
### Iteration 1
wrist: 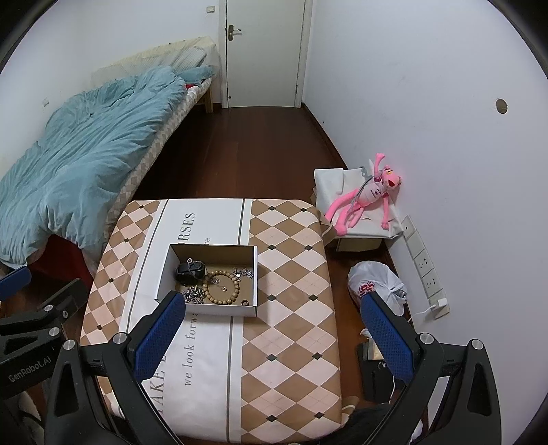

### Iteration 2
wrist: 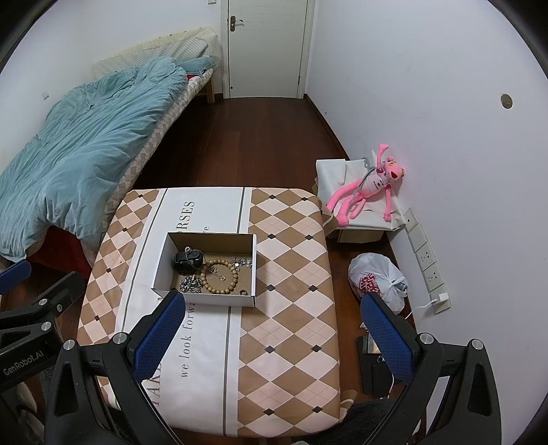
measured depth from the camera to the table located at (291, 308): 38.4 cm
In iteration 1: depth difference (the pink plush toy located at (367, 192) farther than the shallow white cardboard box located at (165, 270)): 52.0 cm
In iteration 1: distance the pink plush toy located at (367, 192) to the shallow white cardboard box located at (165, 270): 86.1 cm
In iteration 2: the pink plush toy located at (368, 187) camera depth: 86.6 cm
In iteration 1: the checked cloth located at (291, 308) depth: 39.9 cm
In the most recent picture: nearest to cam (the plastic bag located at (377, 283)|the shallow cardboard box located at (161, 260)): The shallow cardboard box
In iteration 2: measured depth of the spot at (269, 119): 174.0 cm
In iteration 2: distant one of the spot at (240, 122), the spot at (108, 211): The spot at (240, 122)
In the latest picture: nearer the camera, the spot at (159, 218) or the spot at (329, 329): The spot at (329, 329)
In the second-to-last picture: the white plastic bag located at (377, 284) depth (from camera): 72.9 cm
